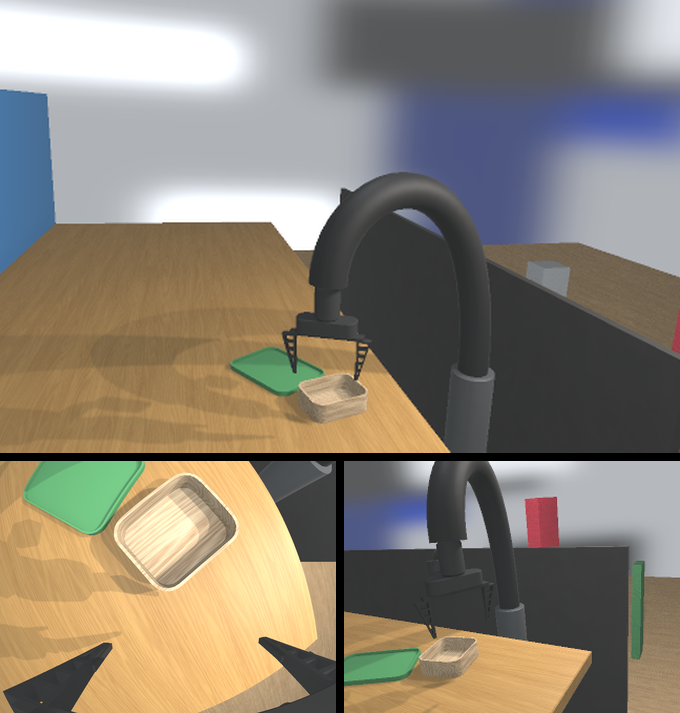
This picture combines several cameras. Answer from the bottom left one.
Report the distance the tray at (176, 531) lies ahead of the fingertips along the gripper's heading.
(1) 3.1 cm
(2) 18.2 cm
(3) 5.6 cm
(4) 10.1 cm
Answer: (4)
